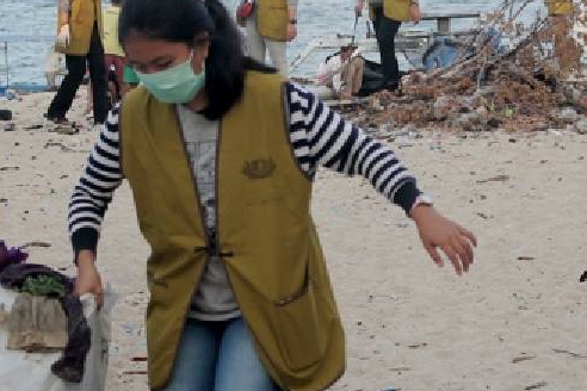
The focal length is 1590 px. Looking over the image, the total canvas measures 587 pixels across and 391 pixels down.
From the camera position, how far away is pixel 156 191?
376 cm

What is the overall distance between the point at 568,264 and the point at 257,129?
206 inches

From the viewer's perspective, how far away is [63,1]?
14089 mm

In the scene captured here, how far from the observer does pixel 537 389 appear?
6401 mm

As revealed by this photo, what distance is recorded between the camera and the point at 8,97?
20.8 meters

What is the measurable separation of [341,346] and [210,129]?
2.02 feet

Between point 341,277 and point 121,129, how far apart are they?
4770 millimetres

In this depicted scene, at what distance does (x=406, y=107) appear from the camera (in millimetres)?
13938

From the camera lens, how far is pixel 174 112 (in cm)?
374

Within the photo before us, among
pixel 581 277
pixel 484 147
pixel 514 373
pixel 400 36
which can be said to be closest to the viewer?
pixel 514 373

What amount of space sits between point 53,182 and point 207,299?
26.9ft

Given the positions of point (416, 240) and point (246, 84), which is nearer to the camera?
point (246, 84)

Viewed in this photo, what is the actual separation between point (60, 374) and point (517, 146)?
9.19m

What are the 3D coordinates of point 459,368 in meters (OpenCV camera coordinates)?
(0.71, 0.73, 6.76)

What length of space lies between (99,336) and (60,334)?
0.20 meters

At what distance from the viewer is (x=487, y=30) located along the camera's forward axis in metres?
14.8

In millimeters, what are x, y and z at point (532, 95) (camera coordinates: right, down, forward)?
(2092, -869, 13808)

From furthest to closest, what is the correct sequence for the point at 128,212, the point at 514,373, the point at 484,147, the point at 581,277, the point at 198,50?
the point at 484,147
the point at 128,212
the point at 581,277
the point at 514,373
the point at 198,50

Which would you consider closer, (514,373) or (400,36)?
(514,373)

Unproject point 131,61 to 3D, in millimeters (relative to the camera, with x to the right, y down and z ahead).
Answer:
(-369, -307, 3627)

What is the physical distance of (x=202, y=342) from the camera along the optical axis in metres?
3.79

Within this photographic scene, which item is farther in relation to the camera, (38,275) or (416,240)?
(416,240)

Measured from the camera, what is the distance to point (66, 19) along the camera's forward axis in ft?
46.2
